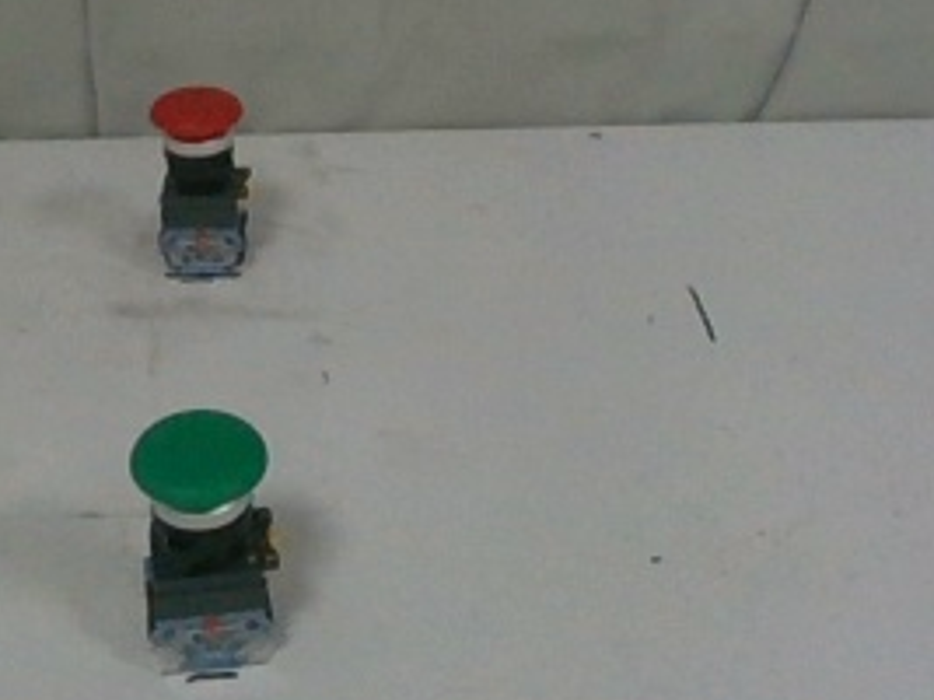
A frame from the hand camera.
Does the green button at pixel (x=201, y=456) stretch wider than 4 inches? No.
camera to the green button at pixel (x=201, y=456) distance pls 15.1 inches.
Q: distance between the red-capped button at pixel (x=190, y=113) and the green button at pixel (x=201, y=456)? 8.3 inches.
